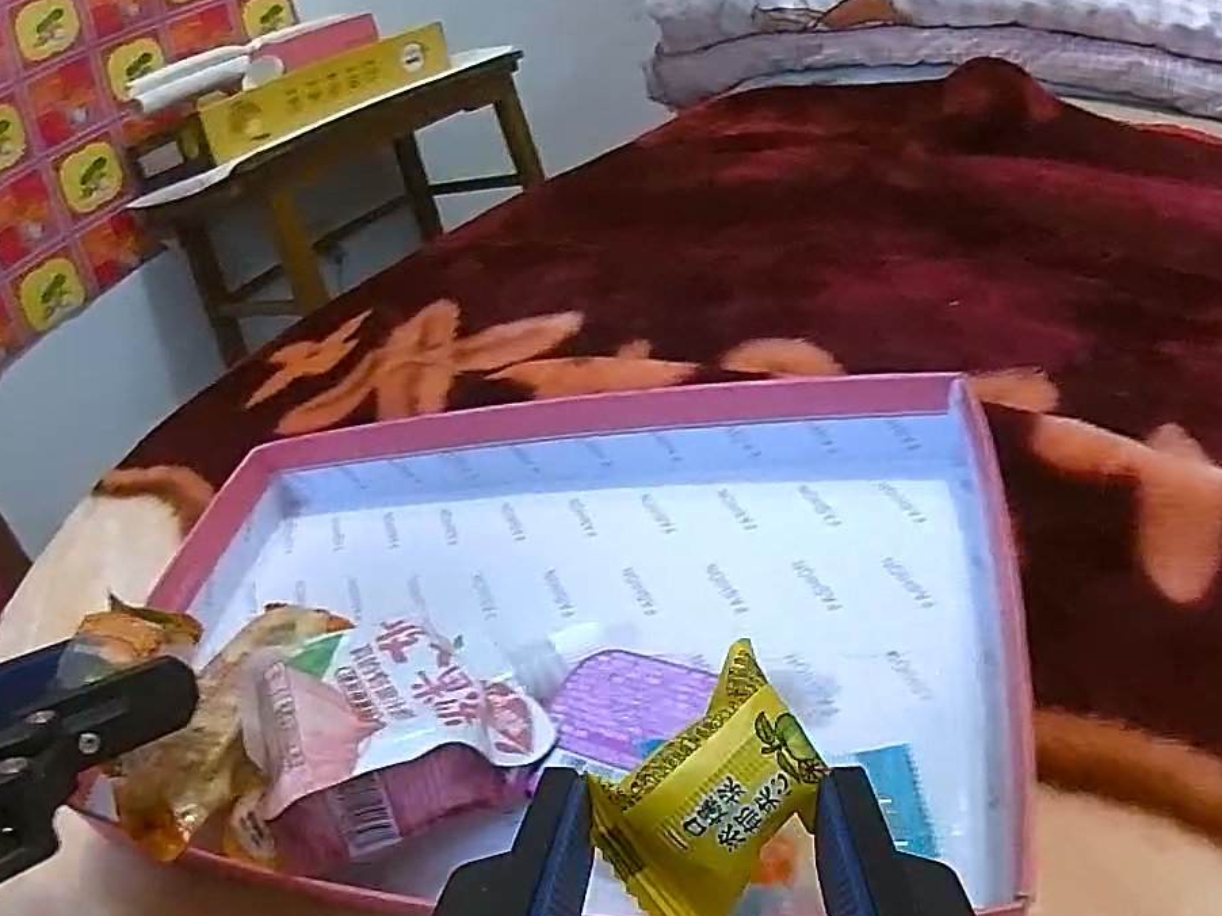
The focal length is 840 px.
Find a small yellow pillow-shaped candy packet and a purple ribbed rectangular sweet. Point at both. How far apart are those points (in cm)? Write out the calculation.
Small yellow pillow-shaped candy packet: at (709, 806), depth ≈ 12.0 cm
Purple ribbed rectangular sweet: at (627, 705), depth ≈ 20.1 cm
Difference across the image ≈ 2.0 cm
Depth difference = 20.1 − 12.0 = 8.1 cm
Distance = √(difference across the image² + depth difference²) = √(2.0² + 8.1²) = 8.3 cm
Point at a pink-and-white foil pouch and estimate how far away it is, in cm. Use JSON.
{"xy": [404, 752], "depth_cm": 17.3}
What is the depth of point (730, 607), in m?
0.243
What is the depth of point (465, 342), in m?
0.411
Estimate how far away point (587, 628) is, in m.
0.247
